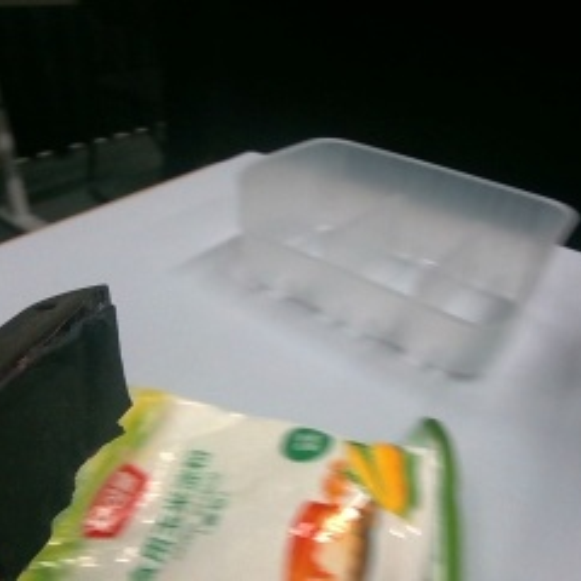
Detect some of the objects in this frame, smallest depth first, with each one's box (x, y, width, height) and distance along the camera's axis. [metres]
1. plastic food package: [22, 390, 438, 191]; 0.247 m
2. clear plastic container: [237, 138, 342, 237]; 0.486 m

